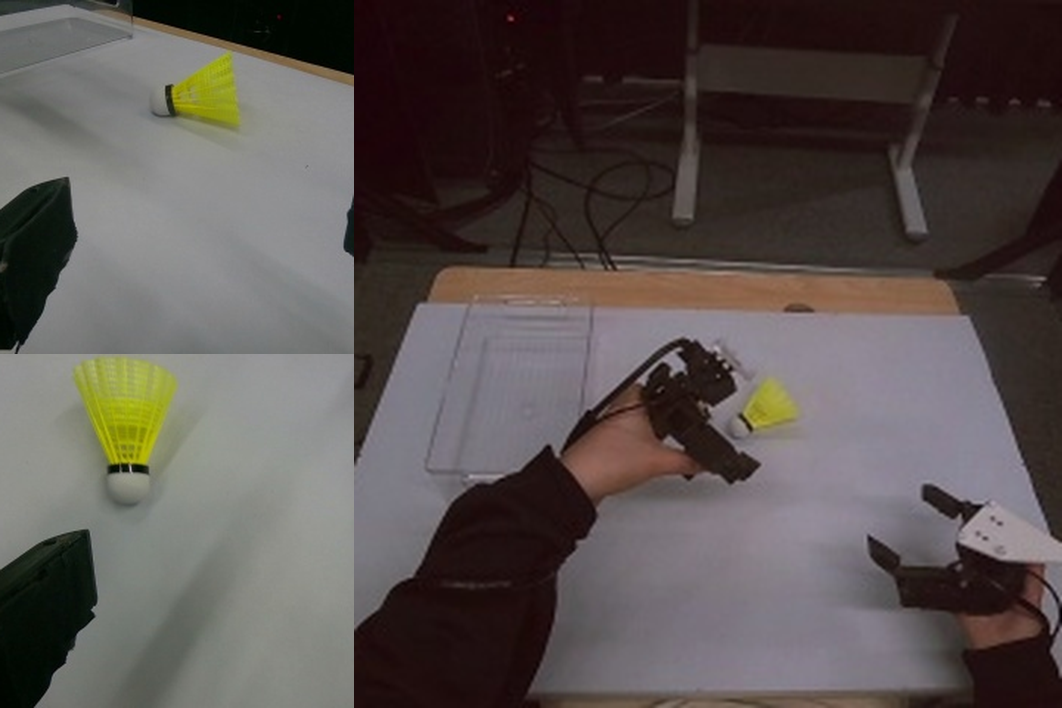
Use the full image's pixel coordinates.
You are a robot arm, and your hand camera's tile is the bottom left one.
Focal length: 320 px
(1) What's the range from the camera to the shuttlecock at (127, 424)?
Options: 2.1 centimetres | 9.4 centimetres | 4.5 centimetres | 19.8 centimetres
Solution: 19.8 centimetres
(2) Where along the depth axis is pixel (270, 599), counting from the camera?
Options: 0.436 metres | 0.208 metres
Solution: 0.208 metres
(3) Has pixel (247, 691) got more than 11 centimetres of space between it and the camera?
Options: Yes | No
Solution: Yes
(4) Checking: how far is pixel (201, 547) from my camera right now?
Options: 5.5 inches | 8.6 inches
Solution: 8.6 inches
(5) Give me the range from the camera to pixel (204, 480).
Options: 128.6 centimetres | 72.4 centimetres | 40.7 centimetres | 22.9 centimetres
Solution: 22.9 centimetres
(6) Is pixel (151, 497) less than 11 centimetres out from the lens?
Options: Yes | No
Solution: No
